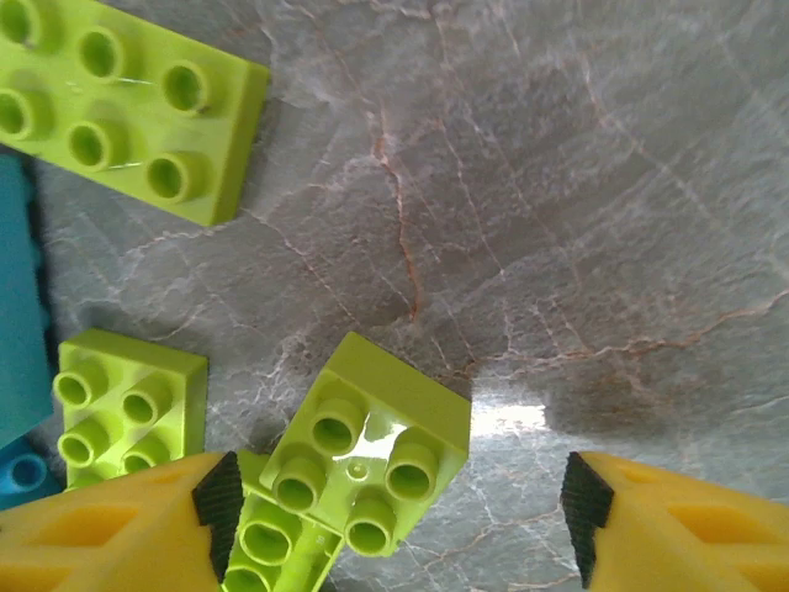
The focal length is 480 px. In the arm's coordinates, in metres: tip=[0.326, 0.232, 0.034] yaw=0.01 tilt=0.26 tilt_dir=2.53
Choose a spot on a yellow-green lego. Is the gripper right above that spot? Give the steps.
Yellow-green lego: at (127, 104)
Where the gripper would land: (401, 473)
Error right in the picture ≈ -0.053 m
Error up in the picture ≈ 0.069 m
Picture right, in the arm's axes = (cos(yaw), sin(yaw)) = (cos(0.01), sin(0.01)) = (1.000, 0.010)
Picture up, in the arm's axes = (-sin(yaw), cos(yaw)) = (-0.010, 1.000)
Move = error right × picture right + error up × picture up = -0.053 × (1.000, 0.010) + 0.069 × (-0.010, 1.000) = (-0.054, 0.068) m
New position = tip + move = (0.326, 0.232) + (-0.054, 0.068) = (0.272, 0.300) m
Distance to move = √((-0.054)² + 0.068²) = 0.087 m
Lined up (within 0.02 m)? 0.087 ≥ 0.02, so no
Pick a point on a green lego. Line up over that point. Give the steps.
Green lego: at (374, 444)
Where the gripper would land: (401, 473)
Error right in the picture ≈ -0.004 m
Error up in the picture ≈ 0.007 m
Picture right, in the arm's axes = (cos(yaw), sin(yaw)) = (cos(0.01), sin(0.01)) = (1.000, 0.010)
Picture up, in the arm's axes = (-sin(yaw), cos(yaw)) = (-0.010, 1.000)
Move = error right × picture right + error up × picture up = -0.004 × (1.000, 0.010) + 0.007 × (-0.010, 1.000) = (-0.004, 0.007) m
New position = tip + move = (0.326, 0.232) + (-0.004, 0.007) = (0.322, 0.239) m
Distance to move = √((-0.004)² + 0.007²) = 0.008 m
Lined up before the move (within 0.02 m)? 0.008 < 0.02, so yes
